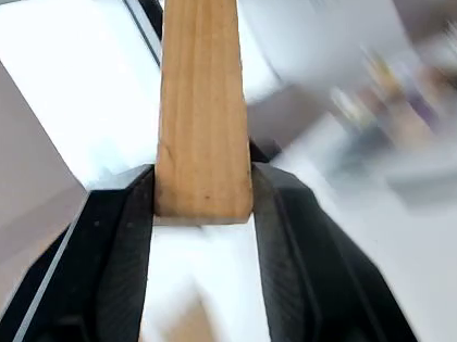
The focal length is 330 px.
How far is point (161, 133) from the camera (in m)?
0.105
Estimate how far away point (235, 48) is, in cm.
11.9
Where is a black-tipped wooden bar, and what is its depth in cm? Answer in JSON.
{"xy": [198, 60], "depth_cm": 11.6}
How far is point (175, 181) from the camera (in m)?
0.098
